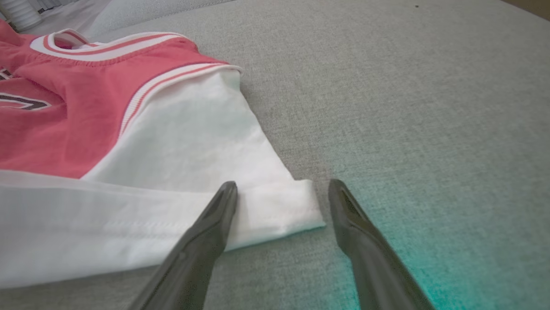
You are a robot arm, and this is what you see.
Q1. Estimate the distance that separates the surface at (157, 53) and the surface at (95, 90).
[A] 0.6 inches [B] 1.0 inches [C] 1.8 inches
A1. C

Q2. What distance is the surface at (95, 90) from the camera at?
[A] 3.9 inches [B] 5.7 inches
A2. B

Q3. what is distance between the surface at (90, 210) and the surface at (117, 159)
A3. 0.9 inches

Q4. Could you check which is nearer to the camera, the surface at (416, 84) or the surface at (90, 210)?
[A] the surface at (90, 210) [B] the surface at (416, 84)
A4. A

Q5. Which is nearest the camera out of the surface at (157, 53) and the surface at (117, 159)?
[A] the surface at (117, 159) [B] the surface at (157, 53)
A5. A

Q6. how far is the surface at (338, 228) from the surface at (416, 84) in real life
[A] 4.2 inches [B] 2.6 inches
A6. A

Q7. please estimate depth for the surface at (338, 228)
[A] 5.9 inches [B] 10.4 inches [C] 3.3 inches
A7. C

